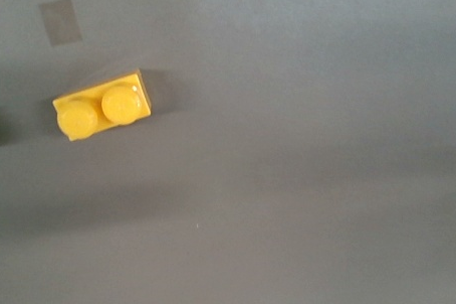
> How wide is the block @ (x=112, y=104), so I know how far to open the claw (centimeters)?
Side to side, the width of the block @ (x=112, y=104) is about 3.1 centimeters.
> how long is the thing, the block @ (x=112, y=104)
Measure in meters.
Judging from the image, the block @ (x=112, y=104) is about 0.064 meters long.
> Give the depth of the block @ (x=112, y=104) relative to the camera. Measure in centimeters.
The estimated depth of the block @ (x=112, y=104) from the camera is 26.7 centimeters.
